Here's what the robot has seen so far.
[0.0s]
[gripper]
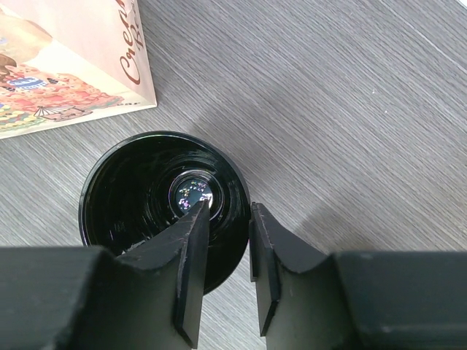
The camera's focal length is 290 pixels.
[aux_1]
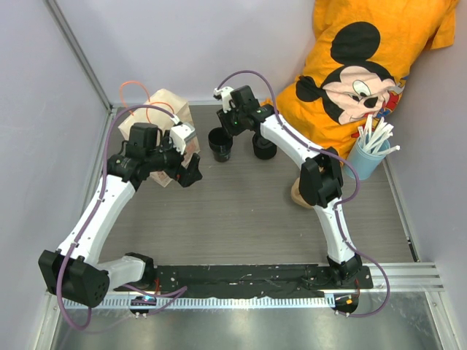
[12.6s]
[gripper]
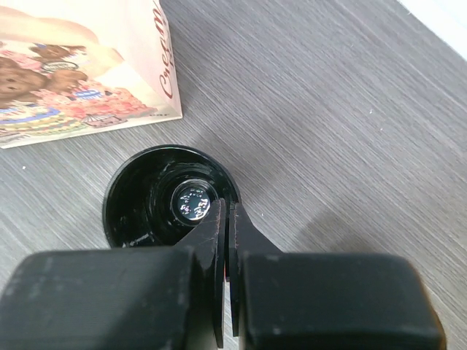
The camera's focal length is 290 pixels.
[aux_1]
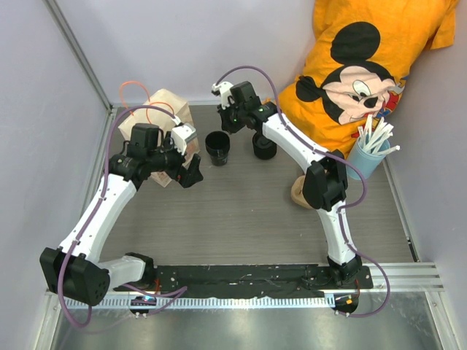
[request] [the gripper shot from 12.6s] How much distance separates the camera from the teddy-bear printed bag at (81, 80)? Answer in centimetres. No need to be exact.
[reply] 19 cm
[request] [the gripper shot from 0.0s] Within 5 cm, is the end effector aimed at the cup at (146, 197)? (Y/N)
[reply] N
